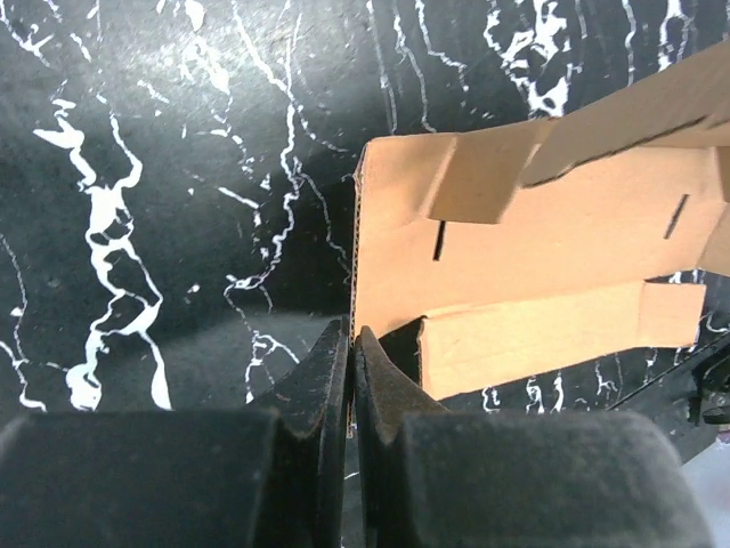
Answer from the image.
the spot at pixel [366, 85] or the spot at pixel [522, 289] in front = spot at pixel [366, 85]
farther target (the spot at pixel [61, 53], the spot at pixel [278, 33]) = spot at pixel [278, 33]
the spot at pixel [162, 188] camera range (cm) = 16.8
